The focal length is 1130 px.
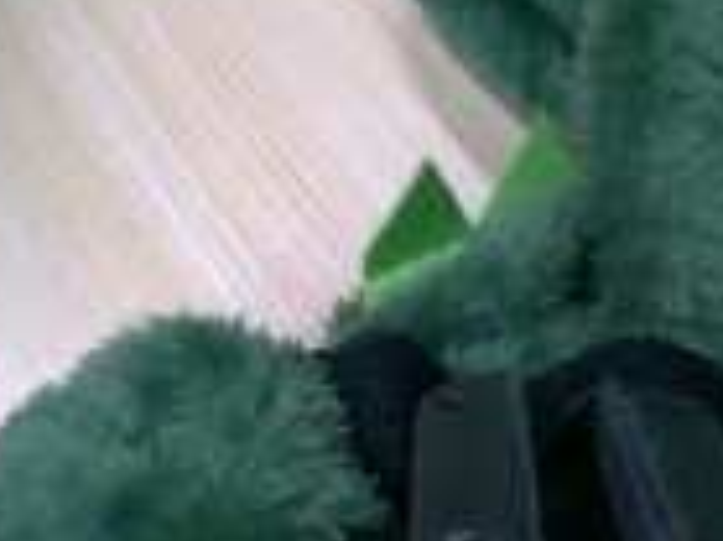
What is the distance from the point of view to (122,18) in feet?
0.621

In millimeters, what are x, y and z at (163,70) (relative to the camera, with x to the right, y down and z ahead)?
(-30, -30, 181)

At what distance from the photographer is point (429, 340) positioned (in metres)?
0.104

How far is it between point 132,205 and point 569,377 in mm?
92

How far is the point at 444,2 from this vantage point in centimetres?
15.5

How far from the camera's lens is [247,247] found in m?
0.160

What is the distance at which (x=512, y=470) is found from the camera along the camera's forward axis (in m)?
0.081

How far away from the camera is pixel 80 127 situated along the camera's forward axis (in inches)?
7.03

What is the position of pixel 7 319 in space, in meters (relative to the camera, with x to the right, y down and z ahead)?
(-0.049, 0.007, 0.162)

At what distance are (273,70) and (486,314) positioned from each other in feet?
0.277

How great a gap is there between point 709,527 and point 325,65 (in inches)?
4.62

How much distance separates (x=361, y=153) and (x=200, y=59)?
34mm

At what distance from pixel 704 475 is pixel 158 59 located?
0.423 feet

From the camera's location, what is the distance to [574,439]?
0.094 meters

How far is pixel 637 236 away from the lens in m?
0.095

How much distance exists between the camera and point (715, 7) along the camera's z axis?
0.096 metres

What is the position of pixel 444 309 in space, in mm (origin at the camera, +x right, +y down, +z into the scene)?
(8, 4, 105)

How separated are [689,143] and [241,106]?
0.301 feet
